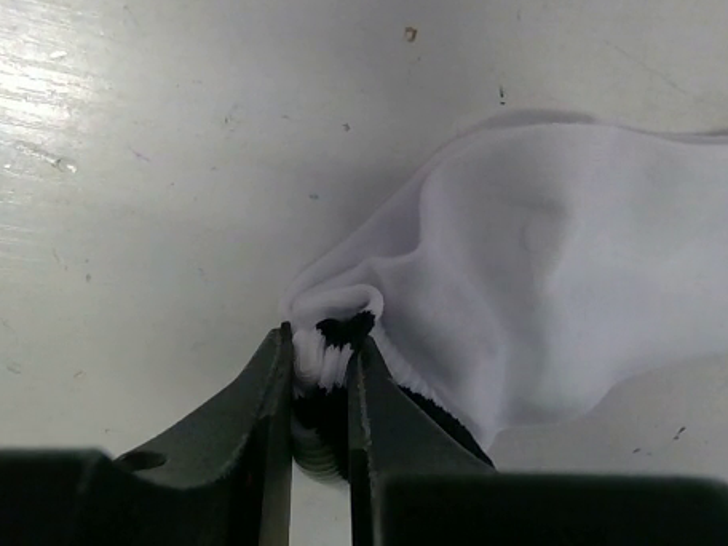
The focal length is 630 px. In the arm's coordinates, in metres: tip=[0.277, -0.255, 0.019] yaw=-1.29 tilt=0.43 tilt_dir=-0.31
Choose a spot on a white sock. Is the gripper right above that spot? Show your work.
White sock: pixel (554, 261)
Spot straight below the gripper: (327, 346)
Offset right in the picture ≈ 0.060 m
Offset up in the picture ≈ 0.013 m
Picture right, in the arm's axes = (cos(yaw), sin(yaw)) = (cos(-1.29), sin(-1.29)) = (0.277, -0.961)
Picture up, in the arm's axes = (-sin(yaw), cos(yaw)) = (0.961, 0.277)
Move = offset right × picture right + offset up × picture up = 0.060 × (0.277, -0.961) + 0.013 × (0.961, 0.277) = (0.029, -0.054) m
New position = tip + move = (0.277, -0.255) + (0.029, -0.054) = (0.306, -0.309) m
Distance to move = √(0.029² + (-0.054)²) = 0.061 m
Lined up (within 0.02 m)? 0.061 ≥ 0.02, so no
